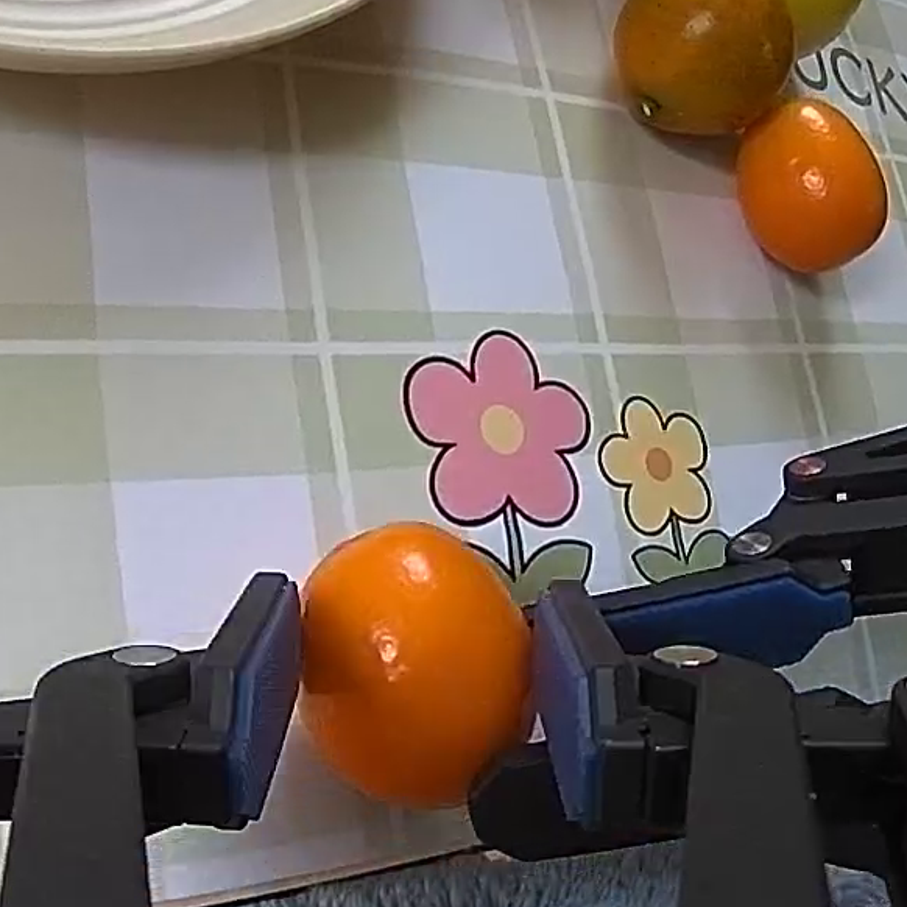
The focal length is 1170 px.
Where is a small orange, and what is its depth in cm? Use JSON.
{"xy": [415, 667], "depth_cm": 15.2}
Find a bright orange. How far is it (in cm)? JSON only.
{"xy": [812, 184], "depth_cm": 25.5}
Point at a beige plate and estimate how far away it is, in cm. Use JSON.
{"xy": [127, 44], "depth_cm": 17.6}
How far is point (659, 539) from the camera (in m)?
0.231
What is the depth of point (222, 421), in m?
0.193
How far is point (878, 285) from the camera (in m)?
0.298
